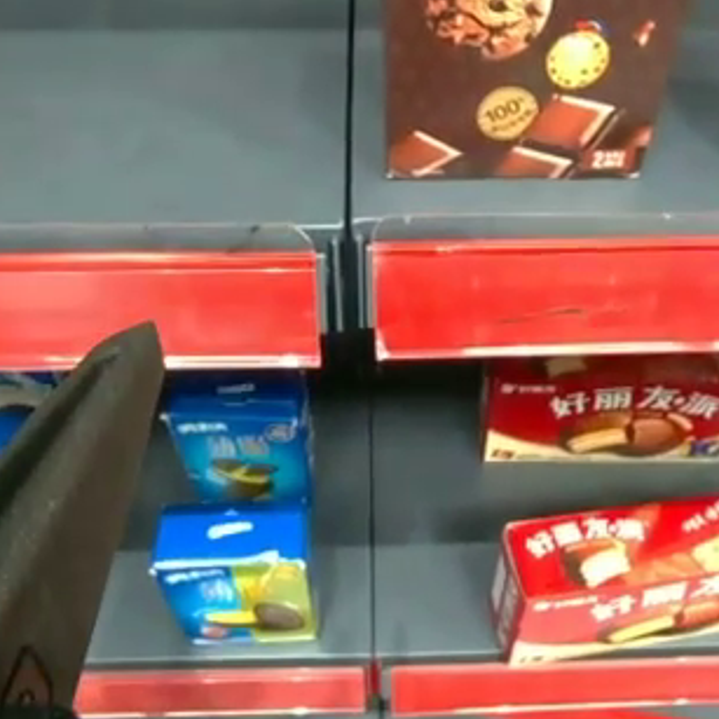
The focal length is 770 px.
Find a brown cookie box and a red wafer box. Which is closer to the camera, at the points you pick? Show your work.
Brown cookie box: at (532, 36), depth ≈ 23.4 cm
Red wafer box: at (656, 572), depth ≈ 50.0 cm
Depths: 23.4 < 50.0
Closer to the camera: brown cookie box
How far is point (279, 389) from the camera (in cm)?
53.3
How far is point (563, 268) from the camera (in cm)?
25.8
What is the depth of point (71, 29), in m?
0.341
